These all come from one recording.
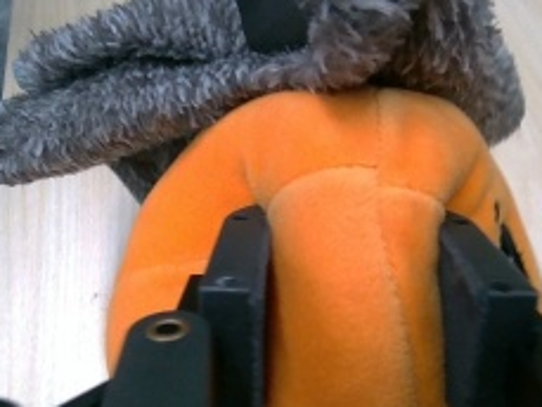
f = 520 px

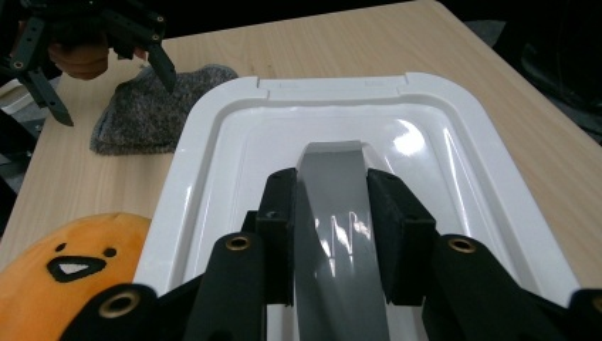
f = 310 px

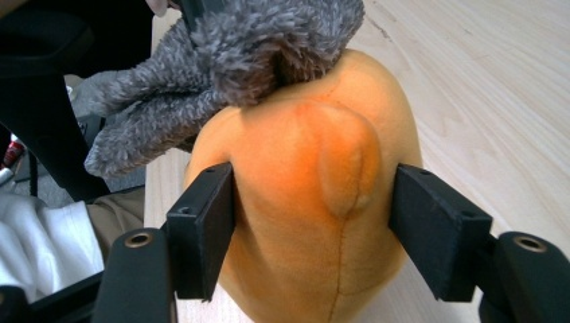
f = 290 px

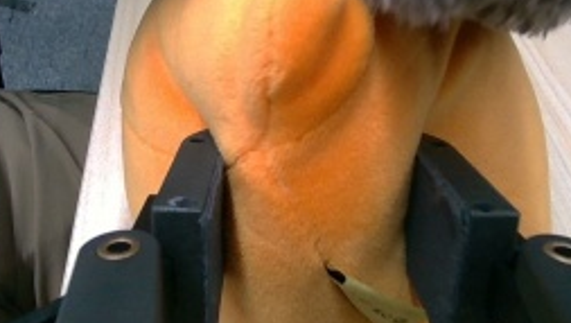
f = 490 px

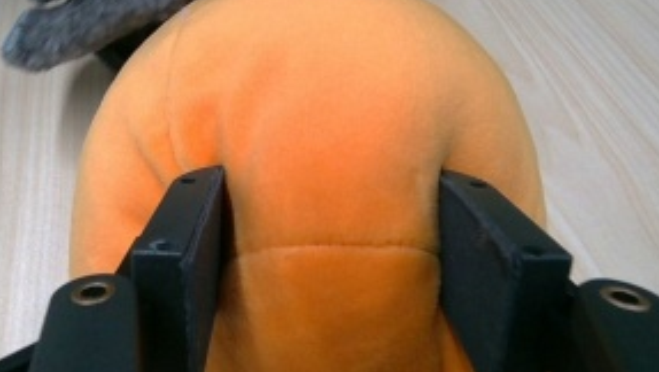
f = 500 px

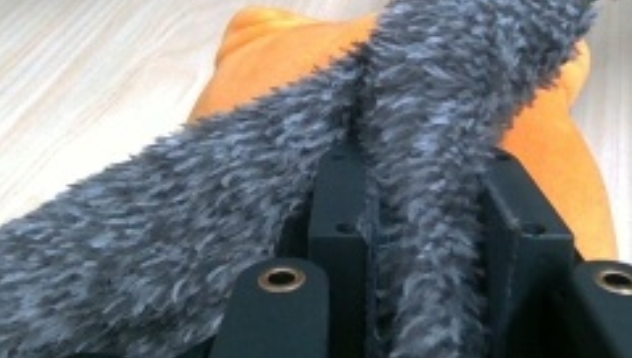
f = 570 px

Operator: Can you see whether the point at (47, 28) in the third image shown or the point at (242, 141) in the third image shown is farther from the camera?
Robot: the point at (47, 28) in the third image shown
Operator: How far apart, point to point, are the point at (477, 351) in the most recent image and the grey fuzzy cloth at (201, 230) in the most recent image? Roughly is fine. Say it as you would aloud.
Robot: five centimetres
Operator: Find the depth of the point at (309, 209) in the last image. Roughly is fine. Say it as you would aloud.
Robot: ten centimetres
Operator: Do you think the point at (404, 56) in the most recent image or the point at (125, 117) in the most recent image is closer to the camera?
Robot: the point at (404, 56) in the most recent image
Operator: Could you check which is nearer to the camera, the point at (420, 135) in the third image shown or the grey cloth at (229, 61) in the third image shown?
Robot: the grey cloth at (229, 61) in the third image shown
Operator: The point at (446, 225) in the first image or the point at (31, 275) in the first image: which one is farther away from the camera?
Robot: the point at (31, 275) in the first image
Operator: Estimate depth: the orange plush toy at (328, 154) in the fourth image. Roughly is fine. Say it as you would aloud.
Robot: eight centimetres
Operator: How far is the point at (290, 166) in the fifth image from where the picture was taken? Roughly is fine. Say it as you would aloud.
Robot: eight centimetres
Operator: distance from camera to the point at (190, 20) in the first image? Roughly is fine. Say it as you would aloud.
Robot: eleven centimetres
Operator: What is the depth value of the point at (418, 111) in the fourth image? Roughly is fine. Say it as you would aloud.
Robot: nine centimetres
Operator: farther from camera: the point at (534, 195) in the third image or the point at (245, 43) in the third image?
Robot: the point at (534, 195) in the third image
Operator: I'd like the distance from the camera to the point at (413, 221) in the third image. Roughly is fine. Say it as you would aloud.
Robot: eight centimetres
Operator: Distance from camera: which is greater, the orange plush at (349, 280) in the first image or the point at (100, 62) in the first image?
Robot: the point at (100, 62) in the first image
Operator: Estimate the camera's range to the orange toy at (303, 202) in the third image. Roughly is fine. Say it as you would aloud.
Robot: eight centimetres
